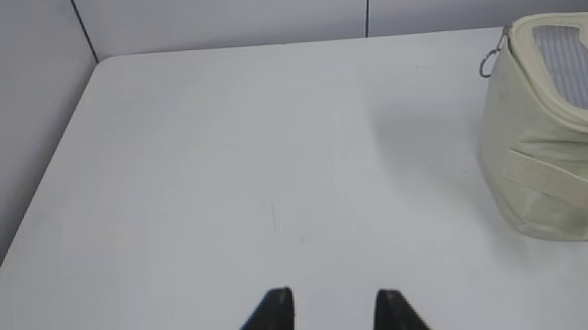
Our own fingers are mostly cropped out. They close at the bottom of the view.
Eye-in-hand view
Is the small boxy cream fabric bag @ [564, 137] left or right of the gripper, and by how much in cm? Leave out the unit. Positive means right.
+17.3
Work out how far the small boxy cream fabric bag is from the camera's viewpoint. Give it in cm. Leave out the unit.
36.5
